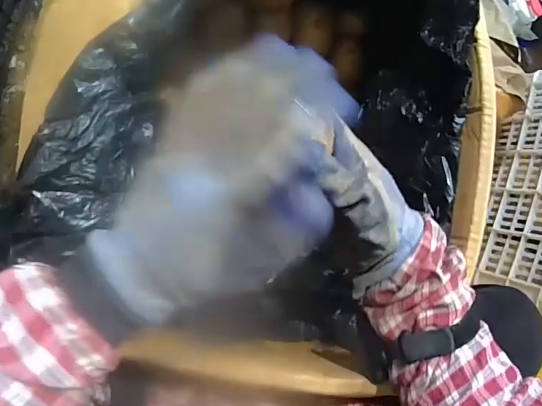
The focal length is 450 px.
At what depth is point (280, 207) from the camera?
0.697 feet

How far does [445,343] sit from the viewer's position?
0.302 m

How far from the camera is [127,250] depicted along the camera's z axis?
0.233 metres

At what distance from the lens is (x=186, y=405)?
37.2cm

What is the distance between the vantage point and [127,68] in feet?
1.003

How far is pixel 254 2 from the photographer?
56.1 centimetres

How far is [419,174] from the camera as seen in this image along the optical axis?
47.8cm
